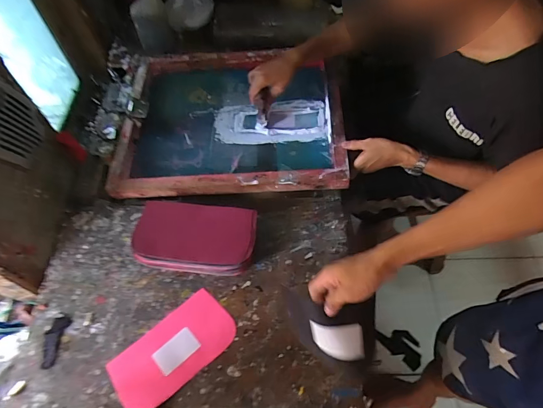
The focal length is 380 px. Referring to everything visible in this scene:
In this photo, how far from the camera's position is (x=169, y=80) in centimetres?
104.0

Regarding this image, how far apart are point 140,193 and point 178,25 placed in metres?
0.61

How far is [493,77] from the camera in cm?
72.4

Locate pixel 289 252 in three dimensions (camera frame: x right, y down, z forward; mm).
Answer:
(38, 105, 809)

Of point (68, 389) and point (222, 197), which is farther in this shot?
point (222, 197)

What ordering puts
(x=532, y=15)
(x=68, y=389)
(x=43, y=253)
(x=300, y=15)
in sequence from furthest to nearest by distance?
(x=300, y=15) → (x=43, y=253) → (x=68, y=389) → (x=532, y=15)

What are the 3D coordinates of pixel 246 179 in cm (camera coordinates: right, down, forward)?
(-5.5, -5.5, 84.1)

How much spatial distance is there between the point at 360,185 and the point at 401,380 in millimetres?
708

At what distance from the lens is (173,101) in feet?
3.33

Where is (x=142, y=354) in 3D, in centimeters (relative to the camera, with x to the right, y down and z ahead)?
(-24.5, 28.4, 71.4)

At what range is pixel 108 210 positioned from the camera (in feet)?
2.91

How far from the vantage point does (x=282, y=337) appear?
71.6 centimetres

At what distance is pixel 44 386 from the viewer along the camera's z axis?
2.258 feet

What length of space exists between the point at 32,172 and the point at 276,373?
69.2 cm

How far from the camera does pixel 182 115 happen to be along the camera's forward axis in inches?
39.42

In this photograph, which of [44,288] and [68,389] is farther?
[44,288]

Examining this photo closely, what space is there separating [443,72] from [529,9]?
166 mm

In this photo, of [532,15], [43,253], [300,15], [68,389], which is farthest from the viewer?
[300,15]

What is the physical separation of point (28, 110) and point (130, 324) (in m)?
0.54

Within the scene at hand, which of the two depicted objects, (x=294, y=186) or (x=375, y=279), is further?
(x=294, y=186)

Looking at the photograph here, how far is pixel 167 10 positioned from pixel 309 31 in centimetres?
42.5

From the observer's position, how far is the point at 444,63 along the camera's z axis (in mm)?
694

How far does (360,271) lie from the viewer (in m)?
0.51
